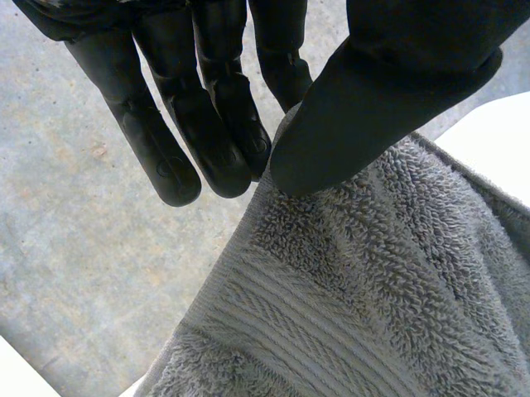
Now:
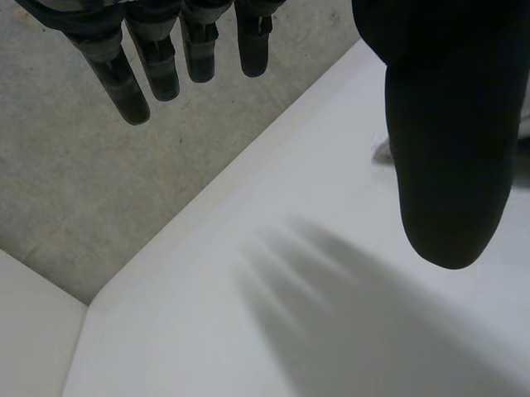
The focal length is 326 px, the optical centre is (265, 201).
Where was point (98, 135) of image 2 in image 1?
[138, 255]
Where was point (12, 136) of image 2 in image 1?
[63, 251]
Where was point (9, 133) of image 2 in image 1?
[62, 248]
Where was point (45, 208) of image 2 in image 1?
[74, 319]
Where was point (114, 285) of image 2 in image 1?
out of view
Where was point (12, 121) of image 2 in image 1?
[67, 239]
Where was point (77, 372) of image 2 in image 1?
out of view
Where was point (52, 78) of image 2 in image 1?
[110, 204]
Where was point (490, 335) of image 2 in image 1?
out of view
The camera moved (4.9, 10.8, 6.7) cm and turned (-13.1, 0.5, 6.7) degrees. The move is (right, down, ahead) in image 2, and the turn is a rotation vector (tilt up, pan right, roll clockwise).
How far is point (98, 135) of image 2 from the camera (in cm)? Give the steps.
Match in image 1: (138, 255)
Lens distortion: small
Corrected for the turn = (138, 255) rotated by (13.1, -0.5, -6.7) degrees = (140, 195)
Parallax in y = 195 − 135 = 60 px
Pixels from centre = 195 − 201 = -6 px
Depth = (focal length × move down − pixels from centre × move ahead) / parallax = (326 × 10.8 − (-6) × 6.7) / 60 = (3520.8 − (-40.2)) / 60 = 3561 / 60 = 59.4 cm
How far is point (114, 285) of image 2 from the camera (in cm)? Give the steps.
Match in image 1: out of view, so can't triangulate
Estimated depth ≈ 59.8 cm
